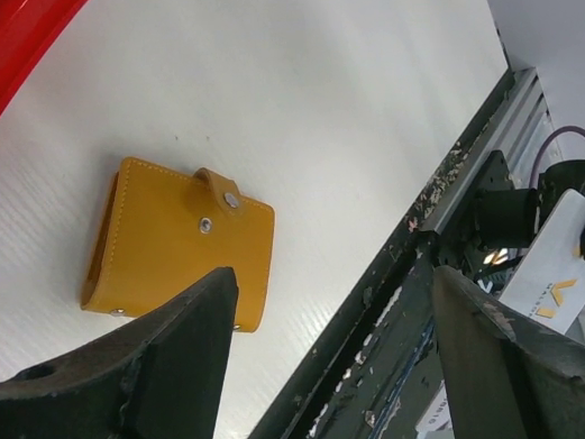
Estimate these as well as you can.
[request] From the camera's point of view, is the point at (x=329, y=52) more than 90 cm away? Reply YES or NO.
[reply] NO
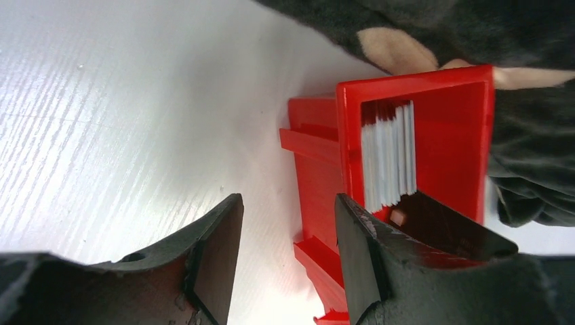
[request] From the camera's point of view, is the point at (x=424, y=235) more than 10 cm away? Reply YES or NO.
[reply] YES
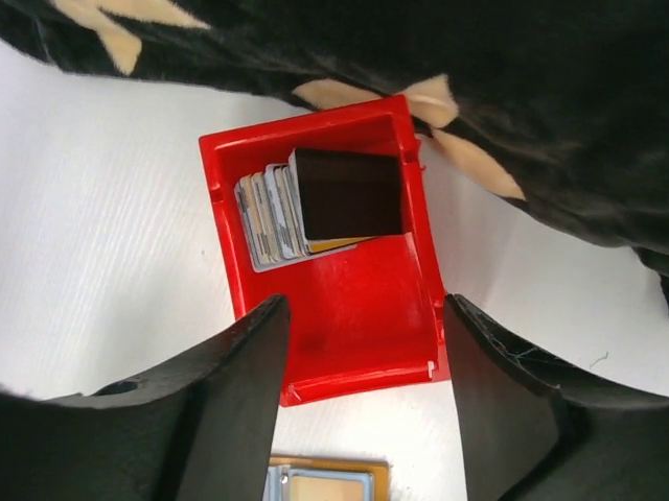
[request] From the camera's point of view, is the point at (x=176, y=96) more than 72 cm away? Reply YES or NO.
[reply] NO
